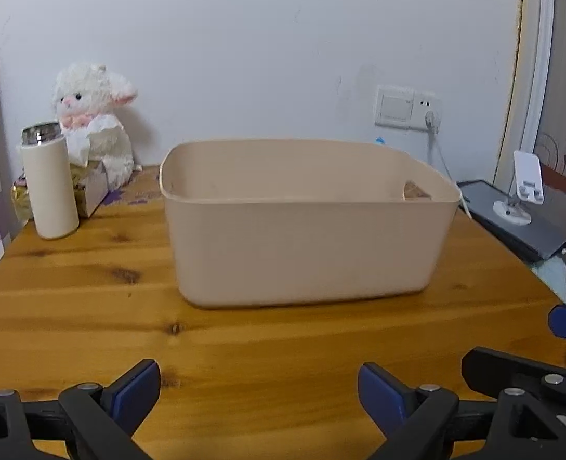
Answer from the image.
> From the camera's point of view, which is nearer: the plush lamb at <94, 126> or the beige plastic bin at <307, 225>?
the beige plastic bin
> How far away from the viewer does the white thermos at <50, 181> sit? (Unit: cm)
44 centimetres
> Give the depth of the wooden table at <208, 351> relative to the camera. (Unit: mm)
317 millimetres
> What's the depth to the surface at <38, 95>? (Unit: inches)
25 inches
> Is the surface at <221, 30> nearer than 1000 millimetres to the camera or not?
yes
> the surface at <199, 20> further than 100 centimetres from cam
no
